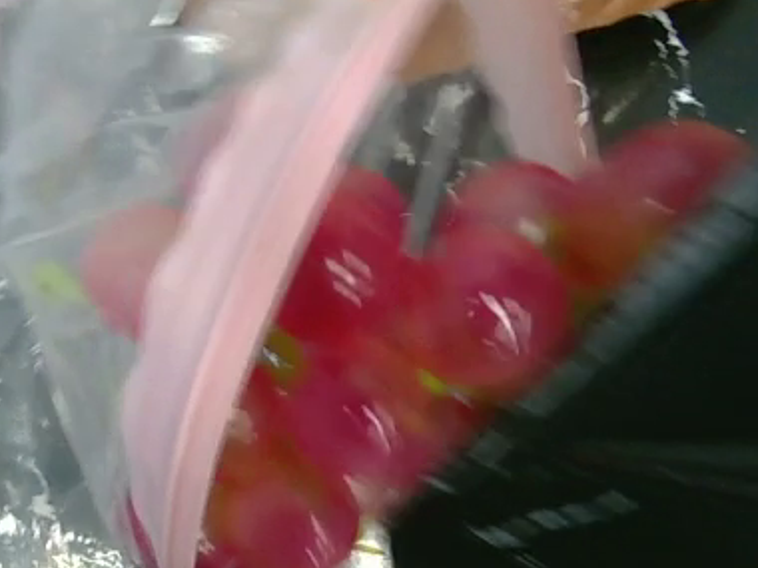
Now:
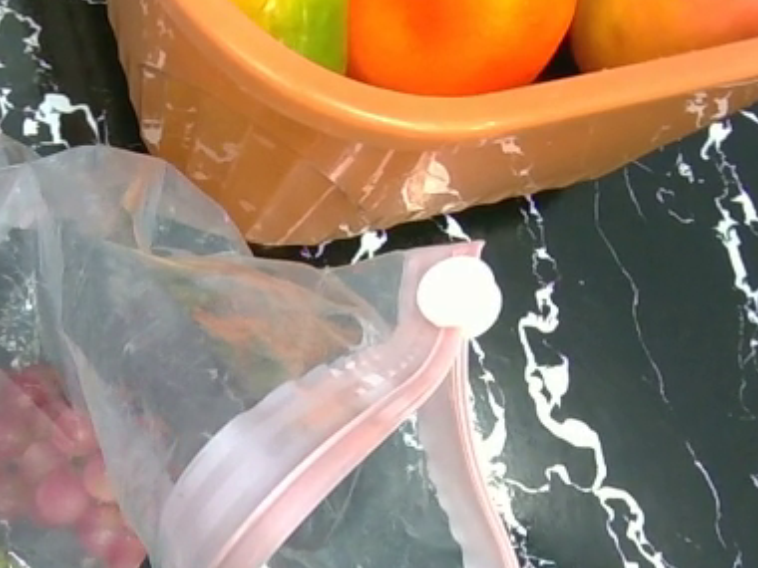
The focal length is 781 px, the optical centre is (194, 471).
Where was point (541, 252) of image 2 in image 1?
[683, 94]
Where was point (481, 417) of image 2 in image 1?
hidden
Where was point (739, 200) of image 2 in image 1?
out of view
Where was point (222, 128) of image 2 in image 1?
out of view
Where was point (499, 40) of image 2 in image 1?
out of view
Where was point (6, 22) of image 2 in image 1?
out of view
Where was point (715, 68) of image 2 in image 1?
out of view
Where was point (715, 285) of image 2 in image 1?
out of view
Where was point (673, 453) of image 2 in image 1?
out of view
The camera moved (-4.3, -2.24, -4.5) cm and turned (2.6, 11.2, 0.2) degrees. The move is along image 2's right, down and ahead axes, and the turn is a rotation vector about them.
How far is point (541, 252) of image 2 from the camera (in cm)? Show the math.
Same point in image 1: (683, 94)
Lens distortion: too large to triangulate
Depth ≈ 36.6 cm
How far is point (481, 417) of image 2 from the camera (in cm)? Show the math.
Same point in image 1: hidden, so can't triangulate
Depth ≈ 36.1 cm
